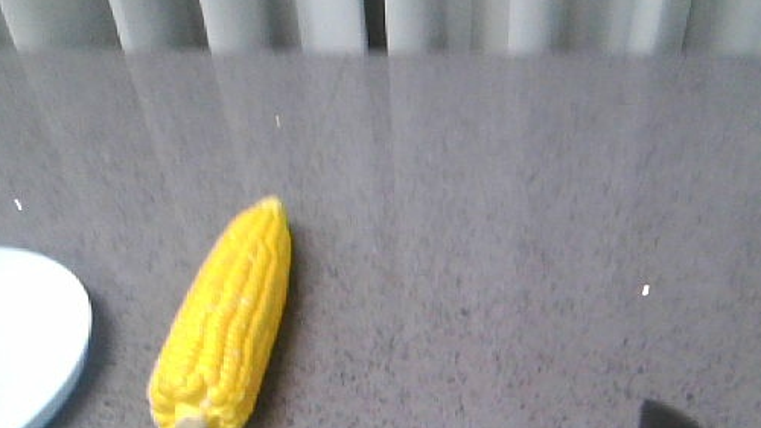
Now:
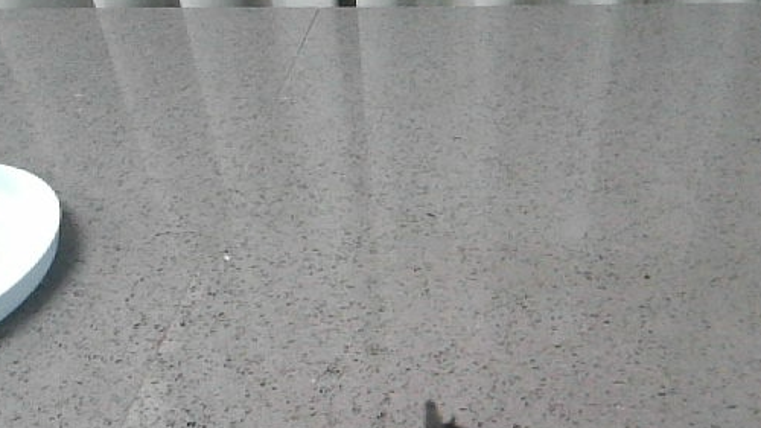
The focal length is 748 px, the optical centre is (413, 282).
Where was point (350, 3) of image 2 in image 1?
[381, 43]
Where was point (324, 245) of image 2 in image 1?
[357, 349]
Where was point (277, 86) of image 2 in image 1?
[307, 148]
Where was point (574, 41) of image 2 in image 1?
[611, 98]
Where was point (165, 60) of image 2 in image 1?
[193, 114]
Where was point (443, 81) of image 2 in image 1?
[476, 145]
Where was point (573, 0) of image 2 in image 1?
[609, 45]
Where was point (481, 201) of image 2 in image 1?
[516, 297]
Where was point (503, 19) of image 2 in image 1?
[537, 69]
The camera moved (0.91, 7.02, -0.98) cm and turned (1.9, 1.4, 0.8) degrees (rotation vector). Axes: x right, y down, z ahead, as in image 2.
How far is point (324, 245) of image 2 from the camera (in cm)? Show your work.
In image 1: (357, 349)
Lens distortion: small
With the camera's turn undone = (357, 349) rotated by (-1.9, -1.4, -0.8) degrees = (339, 375)
Parallax in y = 375 − 245 = 130 px
Pixels from centre = 375 − 282 = 93 px
Depth = (focal length × move down − pixels from centre × move ahead) ÷ parallax = (748 × 7.02 − 93 × (-0.98)) ÷ 130 = (5250.96 − (-91.14)) ÷ 130 = 5342.1 ÷ 130 = 41.1 cm
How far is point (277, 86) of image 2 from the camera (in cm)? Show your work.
In image 1: (307, 148)
Lens distortion: small
With the camera's turn undone = (307, 148) rotated by (-1.9, -1.4, -0.8) degrees = (287, 175)
Parallax in y = 175 − 86 = 89 px
Pixels from centre = 175 − 282 = -107 px
Depth = (focal length × move down − pixels from centre × move ahead) ÷ parallax = (748 × 7.02 − (-107) × (-0.98)) ÷ 89 = (5250.96 − 104.86) ÷ 89 = 5146.1 ÷ 89 = 57.8 cm
